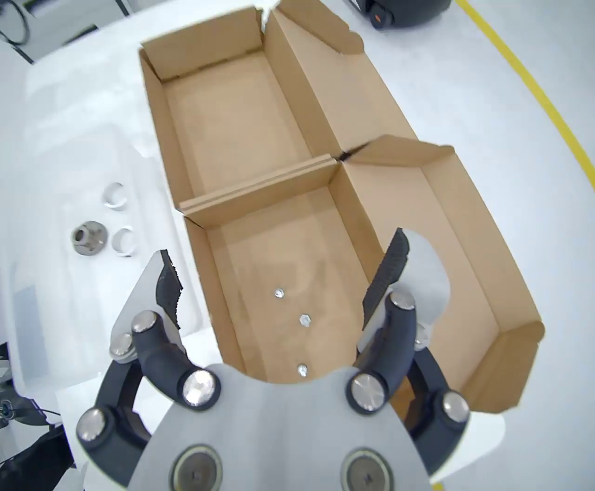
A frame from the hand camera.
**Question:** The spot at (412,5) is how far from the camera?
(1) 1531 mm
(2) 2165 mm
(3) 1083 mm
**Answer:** 3

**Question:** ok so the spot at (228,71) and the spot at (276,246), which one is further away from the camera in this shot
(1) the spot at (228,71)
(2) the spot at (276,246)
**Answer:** 1

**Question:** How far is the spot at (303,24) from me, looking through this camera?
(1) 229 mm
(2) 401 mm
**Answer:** 2

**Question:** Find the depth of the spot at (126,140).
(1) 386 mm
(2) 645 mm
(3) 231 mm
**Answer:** 1

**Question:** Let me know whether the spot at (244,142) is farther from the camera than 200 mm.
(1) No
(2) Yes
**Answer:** 2

